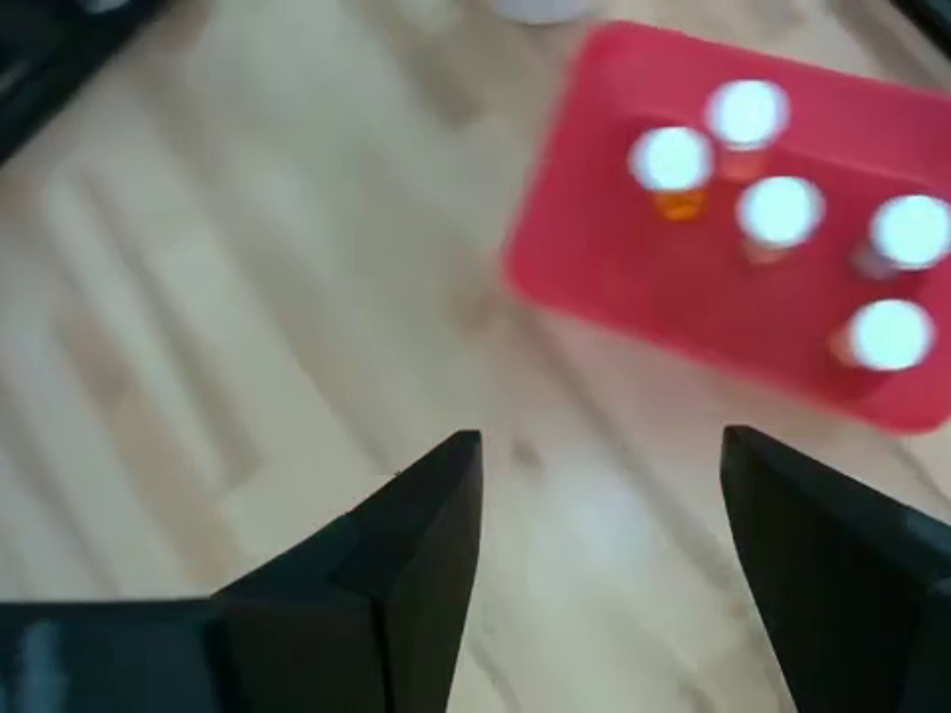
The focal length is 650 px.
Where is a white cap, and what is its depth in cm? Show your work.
Pixel: (912, 224)
Edges: (915, 195), (915, 268)
Apparent span = 268 − 195 = 73 px
True span ≈ 2.8 cm
Distance = focal length × true span / apparent span = 650 × 2.8 / 73 = 24.9 cm
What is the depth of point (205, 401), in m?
0.382
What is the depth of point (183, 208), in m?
0.394
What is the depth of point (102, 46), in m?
0.401
